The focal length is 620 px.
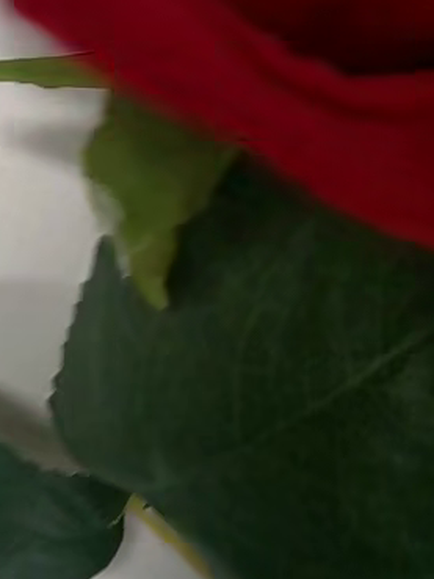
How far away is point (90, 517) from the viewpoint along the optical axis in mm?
96

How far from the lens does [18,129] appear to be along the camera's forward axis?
0.090 m

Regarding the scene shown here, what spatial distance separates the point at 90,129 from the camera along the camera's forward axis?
0.090 m

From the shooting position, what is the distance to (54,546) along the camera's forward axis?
0.097 m

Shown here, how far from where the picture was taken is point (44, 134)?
0.090m

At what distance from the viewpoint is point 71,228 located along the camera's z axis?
0.309 feet

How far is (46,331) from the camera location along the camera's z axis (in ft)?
0.323

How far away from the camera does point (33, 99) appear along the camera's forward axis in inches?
3.51

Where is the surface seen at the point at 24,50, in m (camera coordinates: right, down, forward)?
(-0.029, -0.035, 0.087)

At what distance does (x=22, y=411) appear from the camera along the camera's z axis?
0.102 meters
